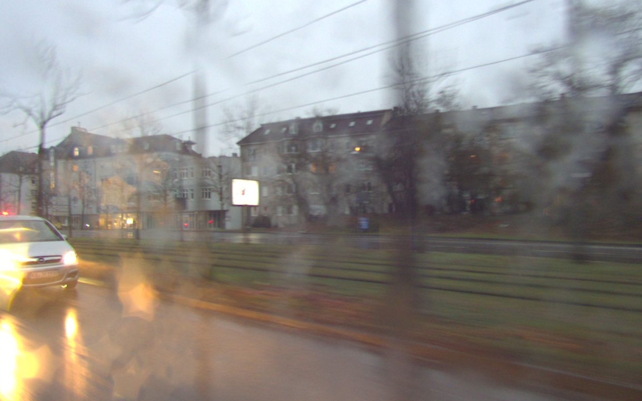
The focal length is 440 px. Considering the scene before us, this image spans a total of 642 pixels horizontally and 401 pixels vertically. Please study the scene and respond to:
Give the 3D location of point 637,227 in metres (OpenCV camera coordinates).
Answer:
(15.94, 1.32, 22.24)

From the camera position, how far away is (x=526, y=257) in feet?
48.1

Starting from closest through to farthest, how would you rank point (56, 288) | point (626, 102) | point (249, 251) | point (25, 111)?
point (56, 288) → point (25, 111) → point (249, 251) → point (626, 102)

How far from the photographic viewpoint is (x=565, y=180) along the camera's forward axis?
27085 millimetres

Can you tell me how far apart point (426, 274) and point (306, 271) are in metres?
3.09

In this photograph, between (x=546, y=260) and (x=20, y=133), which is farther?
(x=20, y=133)

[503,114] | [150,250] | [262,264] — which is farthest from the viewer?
[503,114]

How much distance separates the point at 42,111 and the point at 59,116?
1.82 feet

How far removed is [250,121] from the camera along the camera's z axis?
22.9m

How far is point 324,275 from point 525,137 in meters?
20.3

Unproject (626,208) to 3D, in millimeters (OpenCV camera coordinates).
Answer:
(16131, 429, 23323)

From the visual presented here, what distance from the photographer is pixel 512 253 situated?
14.6 meters

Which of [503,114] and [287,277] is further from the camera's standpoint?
[503,114]

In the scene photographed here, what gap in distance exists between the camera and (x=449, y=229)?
31.6 metres

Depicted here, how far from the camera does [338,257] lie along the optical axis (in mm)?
15943

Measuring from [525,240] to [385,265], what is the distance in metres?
14.0

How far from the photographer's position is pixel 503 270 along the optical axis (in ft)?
36.9

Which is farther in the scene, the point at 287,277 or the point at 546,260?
the point at 546,260

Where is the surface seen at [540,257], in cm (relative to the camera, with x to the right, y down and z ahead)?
(717, 182, 1444)

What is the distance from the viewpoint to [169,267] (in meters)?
13.1

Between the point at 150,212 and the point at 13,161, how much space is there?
102ft

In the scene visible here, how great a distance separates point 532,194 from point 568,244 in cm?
795

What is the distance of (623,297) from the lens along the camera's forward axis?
7.18 meters
